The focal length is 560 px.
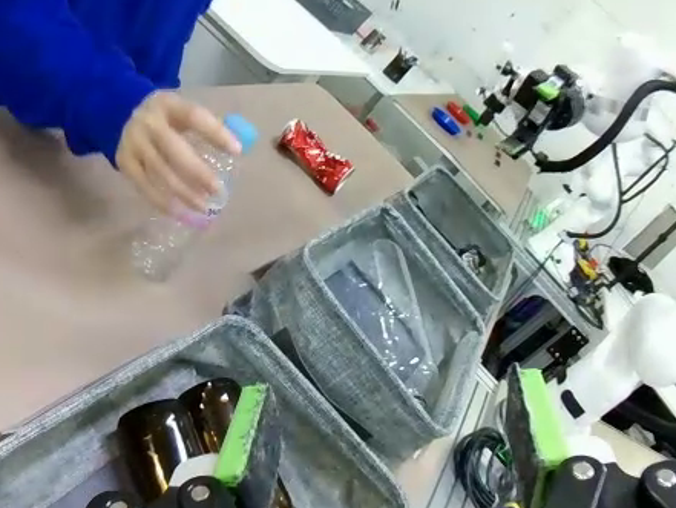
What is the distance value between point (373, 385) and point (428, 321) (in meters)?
0.256

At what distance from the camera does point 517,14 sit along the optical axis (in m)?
2.118

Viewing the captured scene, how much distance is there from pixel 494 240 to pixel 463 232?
0.185ft

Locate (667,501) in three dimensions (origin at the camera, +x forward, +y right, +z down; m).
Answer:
(0.081, 0.060, 0.044)

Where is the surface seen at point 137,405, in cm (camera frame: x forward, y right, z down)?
(39.9, -15.3, 11.8)

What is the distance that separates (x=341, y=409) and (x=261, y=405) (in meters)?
0.378

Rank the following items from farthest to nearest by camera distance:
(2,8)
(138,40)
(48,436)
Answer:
(138,40) → (2,8) → (48,436)

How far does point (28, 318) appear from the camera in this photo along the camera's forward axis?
391 mm

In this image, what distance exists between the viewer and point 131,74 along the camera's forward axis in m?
0.435

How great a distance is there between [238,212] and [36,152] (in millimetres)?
280

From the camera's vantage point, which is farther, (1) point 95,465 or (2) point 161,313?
(2) point 161,313

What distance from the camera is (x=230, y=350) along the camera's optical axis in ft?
1.486

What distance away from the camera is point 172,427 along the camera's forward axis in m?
0.368

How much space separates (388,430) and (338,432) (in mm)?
77

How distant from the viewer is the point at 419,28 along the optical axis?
225.9cm

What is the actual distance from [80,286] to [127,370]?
5.08 inches

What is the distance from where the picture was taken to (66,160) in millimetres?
542

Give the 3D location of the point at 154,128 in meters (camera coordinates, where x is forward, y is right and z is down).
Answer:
(0.413, -0.144, -0.099)

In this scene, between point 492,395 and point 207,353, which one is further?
point 492,395

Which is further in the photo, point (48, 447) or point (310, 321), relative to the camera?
point (310, 321)

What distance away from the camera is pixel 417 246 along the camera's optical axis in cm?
75.5

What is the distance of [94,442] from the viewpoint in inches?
14.00

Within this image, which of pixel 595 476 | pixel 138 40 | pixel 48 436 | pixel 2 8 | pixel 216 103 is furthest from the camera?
pixel 216 103
